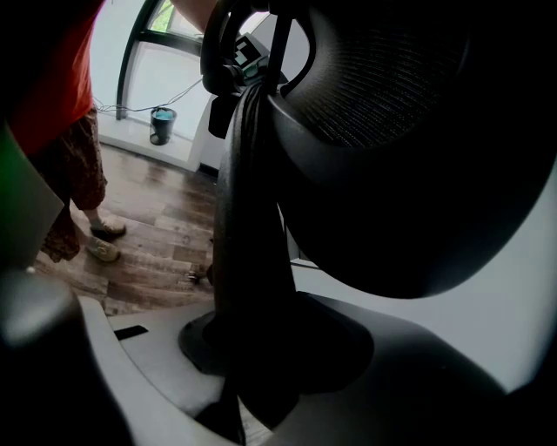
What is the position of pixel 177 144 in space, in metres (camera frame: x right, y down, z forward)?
(-0.995, -0.777, 0.991)

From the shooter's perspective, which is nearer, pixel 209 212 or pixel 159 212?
pixel 159 212

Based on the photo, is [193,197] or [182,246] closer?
[182,246]

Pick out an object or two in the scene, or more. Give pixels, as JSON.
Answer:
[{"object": "blue bin", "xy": [163, 125]}]

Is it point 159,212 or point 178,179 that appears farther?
point 178,179

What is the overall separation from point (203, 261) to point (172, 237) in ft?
0.917

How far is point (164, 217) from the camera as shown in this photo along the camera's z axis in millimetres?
785

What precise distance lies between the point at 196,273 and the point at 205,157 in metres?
0.987

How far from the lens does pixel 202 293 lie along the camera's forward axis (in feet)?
2.468

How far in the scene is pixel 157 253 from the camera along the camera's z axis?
666 mm

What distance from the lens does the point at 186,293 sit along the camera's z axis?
2.252 ft

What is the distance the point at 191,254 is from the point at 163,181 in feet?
2.208

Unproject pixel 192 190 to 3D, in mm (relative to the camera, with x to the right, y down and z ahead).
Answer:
(-765, -290, 1030)

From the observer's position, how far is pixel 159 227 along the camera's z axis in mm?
734

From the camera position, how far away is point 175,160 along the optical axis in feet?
3.131

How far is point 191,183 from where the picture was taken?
1.049 meters

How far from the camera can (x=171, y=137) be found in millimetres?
947

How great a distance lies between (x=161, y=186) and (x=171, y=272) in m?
0.686
